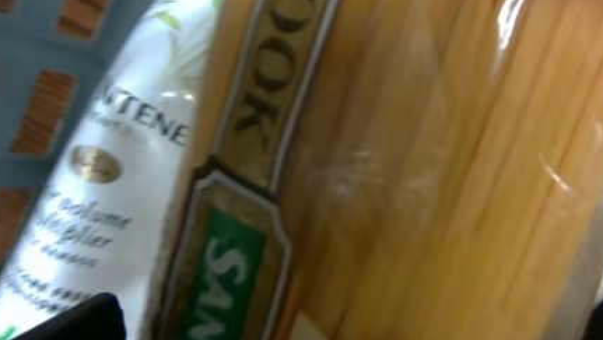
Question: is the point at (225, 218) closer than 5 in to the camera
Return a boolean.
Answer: True

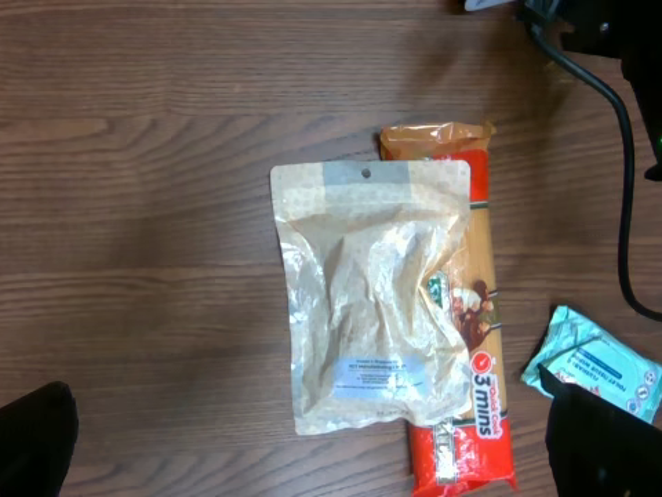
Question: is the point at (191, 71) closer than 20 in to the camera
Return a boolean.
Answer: True

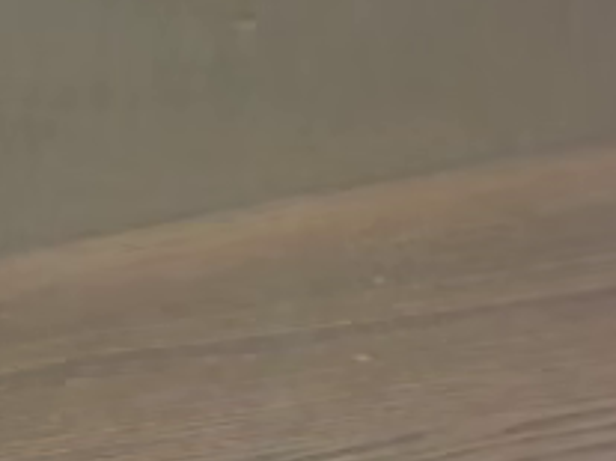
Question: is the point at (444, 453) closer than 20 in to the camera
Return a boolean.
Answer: True

